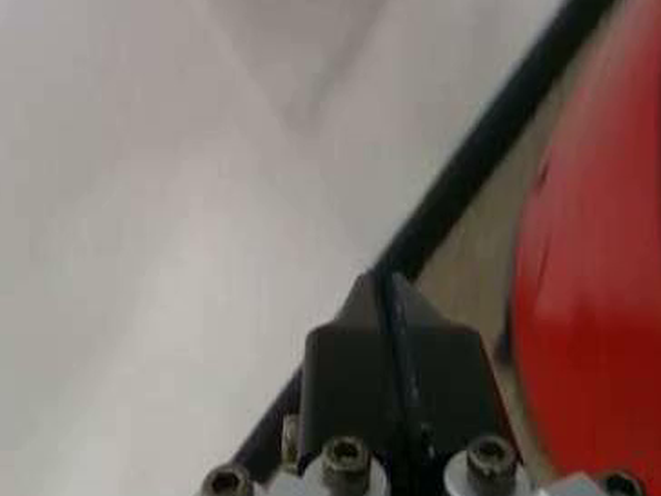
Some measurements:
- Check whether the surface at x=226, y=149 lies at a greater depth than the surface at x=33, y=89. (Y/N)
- Y
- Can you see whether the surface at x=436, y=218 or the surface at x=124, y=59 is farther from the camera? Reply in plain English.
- For the surface at x=436, y=218 versus the surface at x=124, y=59, the deeper object is the surface at x=436, y=218.
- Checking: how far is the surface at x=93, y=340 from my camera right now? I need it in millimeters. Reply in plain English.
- In this image, the depth of the surface at x=93, y=340 is roughly 360 mm.
